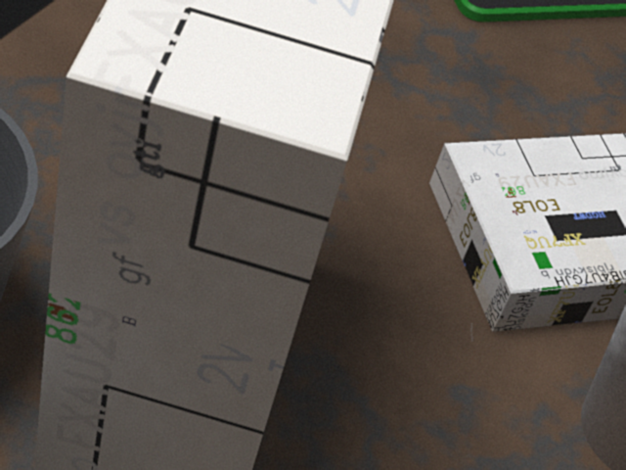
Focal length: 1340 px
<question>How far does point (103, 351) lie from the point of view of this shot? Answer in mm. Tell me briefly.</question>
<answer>Depth: 331 mm.</answer>
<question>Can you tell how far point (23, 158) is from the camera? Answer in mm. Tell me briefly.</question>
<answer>428 mm or so.</answer>
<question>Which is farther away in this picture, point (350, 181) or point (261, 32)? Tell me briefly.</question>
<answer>That's point (350, 181).</answer>
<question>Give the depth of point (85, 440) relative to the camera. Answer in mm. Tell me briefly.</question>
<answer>Roughly 362 mm from the viewpoint.</answer>
